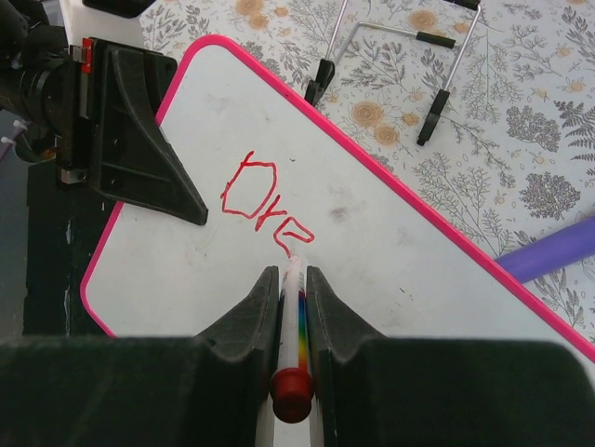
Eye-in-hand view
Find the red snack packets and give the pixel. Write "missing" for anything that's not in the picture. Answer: missing
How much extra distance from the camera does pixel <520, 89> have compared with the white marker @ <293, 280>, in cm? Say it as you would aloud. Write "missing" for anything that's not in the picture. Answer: Thirty-one centimetres
